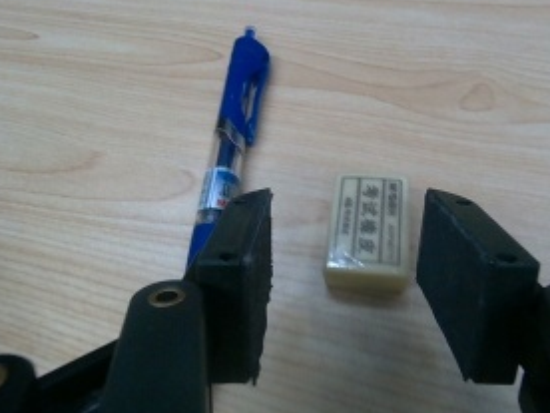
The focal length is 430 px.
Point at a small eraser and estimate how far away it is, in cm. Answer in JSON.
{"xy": [367, 262], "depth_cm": 11.4}
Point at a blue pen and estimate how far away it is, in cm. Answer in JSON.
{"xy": [236, 130], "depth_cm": 14.8}
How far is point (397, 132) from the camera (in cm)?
15.2
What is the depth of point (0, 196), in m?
0.16
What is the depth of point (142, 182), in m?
0.15
